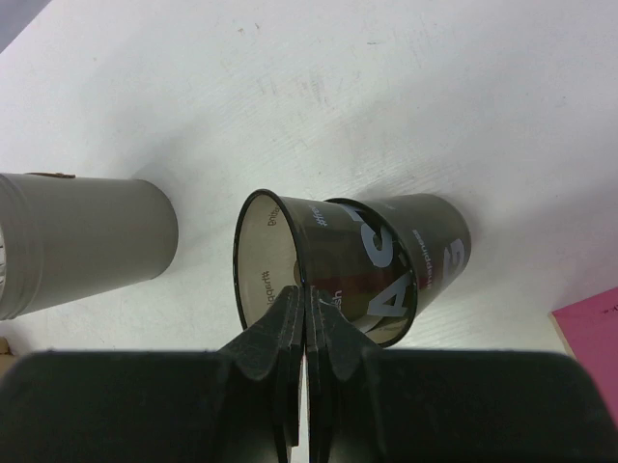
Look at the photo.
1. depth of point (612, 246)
0.241 meters
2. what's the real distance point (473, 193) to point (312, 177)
0.125 meters
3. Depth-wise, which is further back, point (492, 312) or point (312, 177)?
Point (312, 177)
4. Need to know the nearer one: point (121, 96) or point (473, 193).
Point (473, 193)
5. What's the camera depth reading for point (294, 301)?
0.118 meters
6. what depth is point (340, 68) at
0.300 meters
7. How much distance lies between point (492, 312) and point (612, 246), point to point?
0.085 meters
